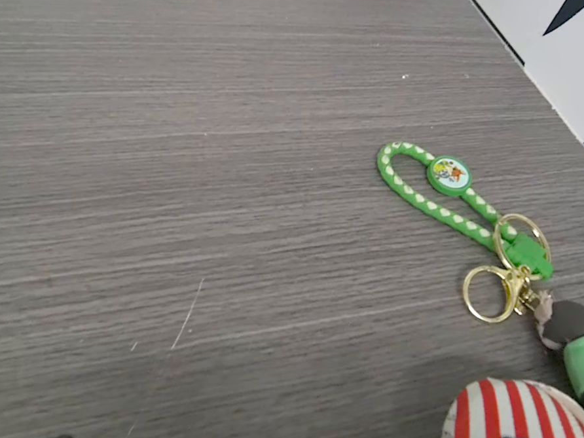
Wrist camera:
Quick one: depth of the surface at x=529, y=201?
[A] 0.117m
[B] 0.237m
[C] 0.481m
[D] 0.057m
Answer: B
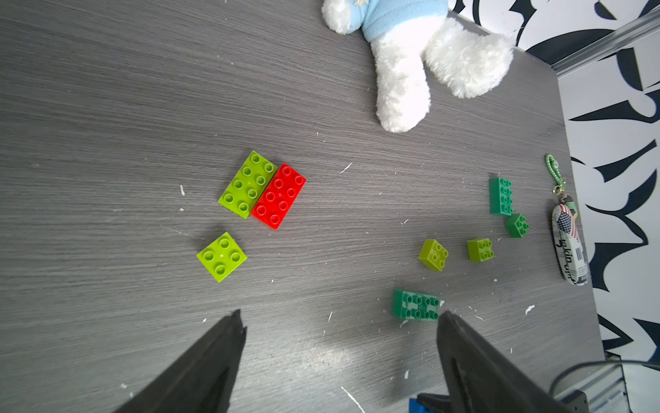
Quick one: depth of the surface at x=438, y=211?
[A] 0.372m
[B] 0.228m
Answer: A
